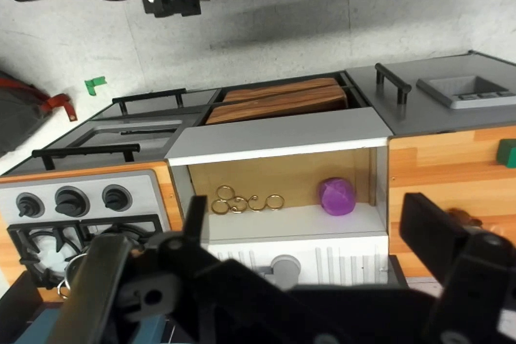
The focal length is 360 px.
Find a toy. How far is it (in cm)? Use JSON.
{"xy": [338, 196], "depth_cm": 61.7}
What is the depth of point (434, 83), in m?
0.711
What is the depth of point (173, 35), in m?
1.054
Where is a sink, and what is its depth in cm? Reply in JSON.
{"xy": [285, 227], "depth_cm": 62.7}
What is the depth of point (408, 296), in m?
0.093
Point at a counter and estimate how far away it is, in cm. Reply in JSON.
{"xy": [437, 164], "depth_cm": 50.1}
